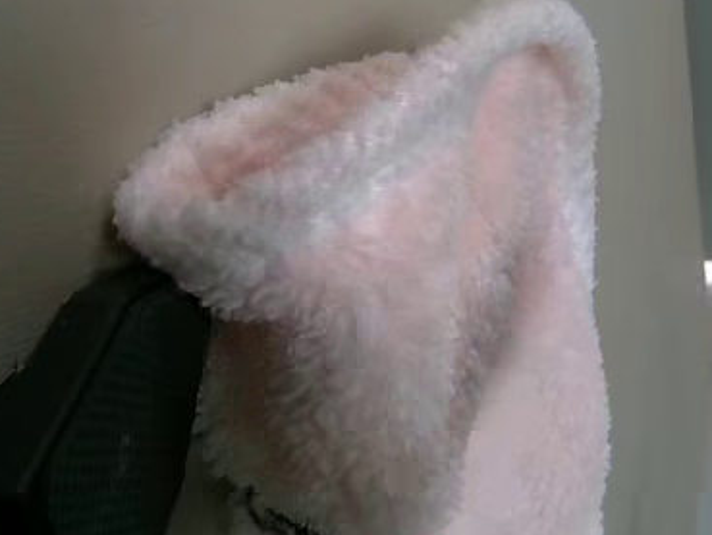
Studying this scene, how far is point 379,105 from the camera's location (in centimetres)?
8.7

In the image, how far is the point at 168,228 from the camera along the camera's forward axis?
0.078m

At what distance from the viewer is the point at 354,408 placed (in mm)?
87

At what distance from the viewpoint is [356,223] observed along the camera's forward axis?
0.277 ft

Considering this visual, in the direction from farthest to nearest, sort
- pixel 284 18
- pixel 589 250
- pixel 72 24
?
pixel 589 250 > pixel 284 18 > pixel 72 24

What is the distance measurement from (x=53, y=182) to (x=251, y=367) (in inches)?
1.16

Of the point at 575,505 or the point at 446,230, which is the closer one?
the point at 446,230

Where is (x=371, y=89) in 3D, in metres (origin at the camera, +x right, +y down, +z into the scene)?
(0.002, -0.021, 0.090)

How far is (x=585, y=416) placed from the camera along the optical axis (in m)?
0.168

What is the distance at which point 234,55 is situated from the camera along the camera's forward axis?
96mm

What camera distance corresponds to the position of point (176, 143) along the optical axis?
8.1 cm

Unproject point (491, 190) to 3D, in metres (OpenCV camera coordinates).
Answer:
(0.020, -0.012, 0.112)

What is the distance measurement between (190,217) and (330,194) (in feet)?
0.049

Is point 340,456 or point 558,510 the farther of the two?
point 558,510

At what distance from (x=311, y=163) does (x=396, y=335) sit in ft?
0.072

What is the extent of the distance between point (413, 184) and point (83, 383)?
4.4 cm

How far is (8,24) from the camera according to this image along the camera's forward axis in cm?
7.2

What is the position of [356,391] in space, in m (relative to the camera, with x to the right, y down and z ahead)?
(0.000, 0.014, 0.086)

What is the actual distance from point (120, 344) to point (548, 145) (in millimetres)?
80

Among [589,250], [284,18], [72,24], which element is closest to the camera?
[72,24]

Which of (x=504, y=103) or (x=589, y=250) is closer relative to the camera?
(x=504, y=103)

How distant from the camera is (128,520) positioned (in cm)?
7.5

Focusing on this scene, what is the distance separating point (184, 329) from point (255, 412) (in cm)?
1.4
